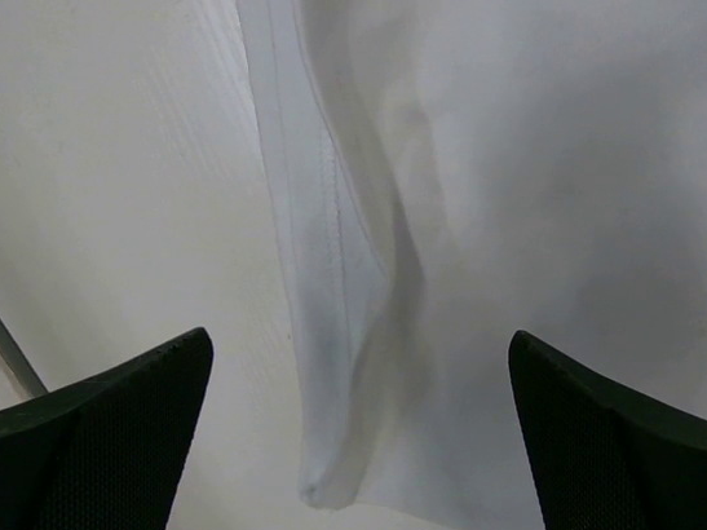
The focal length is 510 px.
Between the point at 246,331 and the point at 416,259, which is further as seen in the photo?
the point at 246,331

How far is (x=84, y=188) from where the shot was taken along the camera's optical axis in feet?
0.81

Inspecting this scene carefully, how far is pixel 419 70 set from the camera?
181mm

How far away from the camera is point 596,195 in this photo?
0.584 ft

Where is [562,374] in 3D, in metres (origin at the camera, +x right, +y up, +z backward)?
(0.044, -0.023, -0.104)

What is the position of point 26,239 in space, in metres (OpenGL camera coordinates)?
(-0.169, 0.013, -0.269)

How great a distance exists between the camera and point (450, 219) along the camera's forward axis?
0.647 ft

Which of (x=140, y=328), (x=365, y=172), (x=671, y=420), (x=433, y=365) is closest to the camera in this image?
(x=671, y=420)

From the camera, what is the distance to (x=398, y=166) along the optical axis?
196 millimetres

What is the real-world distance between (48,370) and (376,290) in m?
0.21

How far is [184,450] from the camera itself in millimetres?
131

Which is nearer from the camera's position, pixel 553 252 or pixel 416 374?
pixel 553 252

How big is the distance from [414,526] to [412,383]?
0.09 metres

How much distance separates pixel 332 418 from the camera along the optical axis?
0.25m

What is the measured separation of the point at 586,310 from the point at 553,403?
100 mm

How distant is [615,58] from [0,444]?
0.19 m

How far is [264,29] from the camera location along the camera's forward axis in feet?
0.63

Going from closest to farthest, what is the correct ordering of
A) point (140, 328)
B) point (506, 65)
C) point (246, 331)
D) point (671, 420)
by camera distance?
point (671, 420), point (506, 65), point (246, 331), point (140, 328)

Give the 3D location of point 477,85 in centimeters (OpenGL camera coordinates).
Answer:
(4.4, 6.3, -17.7)

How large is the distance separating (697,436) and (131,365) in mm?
109

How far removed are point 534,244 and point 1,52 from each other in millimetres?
243

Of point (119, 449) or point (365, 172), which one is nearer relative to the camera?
point (119, 449)

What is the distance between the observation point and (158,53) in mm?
209
